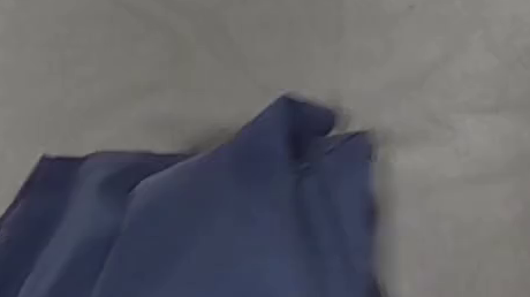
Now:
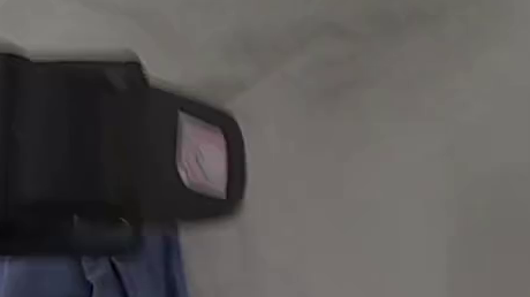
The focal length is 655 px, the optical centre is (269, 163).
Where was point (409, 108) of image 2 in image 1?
[523, 254]
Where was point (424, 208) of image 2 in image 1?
out of view
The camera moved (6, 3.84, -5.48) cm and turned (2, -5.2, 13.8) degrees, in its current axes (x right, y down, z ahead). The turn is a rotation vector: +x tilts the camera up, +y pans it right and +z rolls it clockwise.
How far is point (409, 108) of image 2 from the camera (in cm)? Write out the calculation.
Match in image 1: (523, 254)
Lens distortion: too large to triangulate
Depth ≈ 27.0 cm
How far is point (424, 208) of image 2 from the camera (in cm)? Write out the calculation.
Match in image 1: out of view, so can't triangulate
Depth ≈ 24.9 cm
